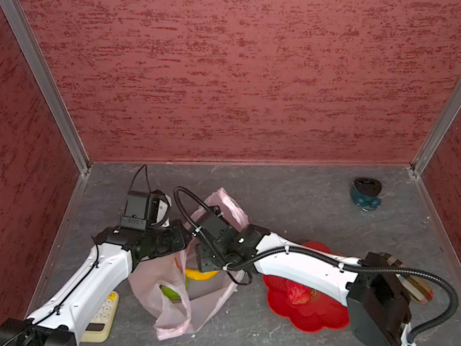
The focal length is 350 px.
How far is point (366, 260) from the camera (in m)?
0.534
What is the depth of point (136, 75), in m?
1.001
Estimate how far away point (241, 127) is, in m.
1.145
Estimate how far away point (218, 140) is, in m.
1.196
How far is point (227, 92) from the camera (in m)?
1.038
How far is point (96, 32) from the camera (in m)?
0.907
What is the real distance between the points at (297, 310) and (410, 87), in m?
0.725
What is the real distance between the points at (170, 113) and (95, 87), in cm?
22.9
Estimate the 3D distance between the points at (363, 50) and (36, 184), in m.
0.973
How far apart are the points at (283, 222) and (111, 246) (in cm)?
61.8
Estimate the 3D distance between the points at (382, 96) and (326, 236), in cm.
45.6
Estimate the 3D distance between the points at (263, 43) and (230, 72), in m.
0.120
